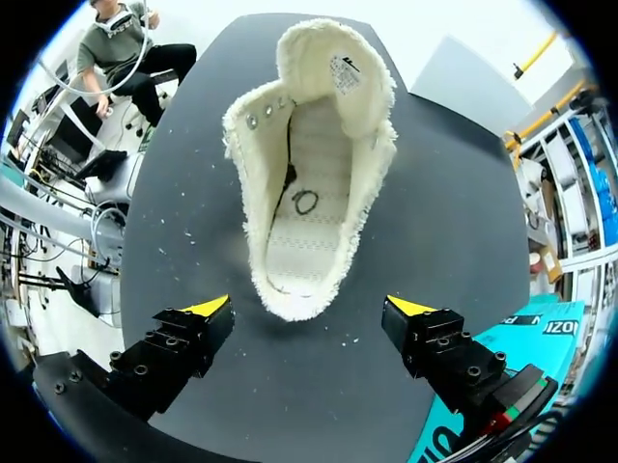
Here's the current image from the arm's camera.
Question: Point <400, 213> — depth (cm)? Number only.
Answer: 20.3

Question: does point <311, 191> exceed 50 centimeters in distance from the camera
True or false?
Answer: false

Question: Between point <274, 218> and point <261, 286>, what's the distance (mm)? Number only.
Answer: 68

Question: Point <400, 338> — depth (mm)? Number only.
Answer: 84

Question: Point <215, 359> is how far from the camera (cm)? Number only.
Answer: 15.2

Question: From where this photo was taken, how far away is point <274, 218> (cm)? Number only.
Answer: 17.7

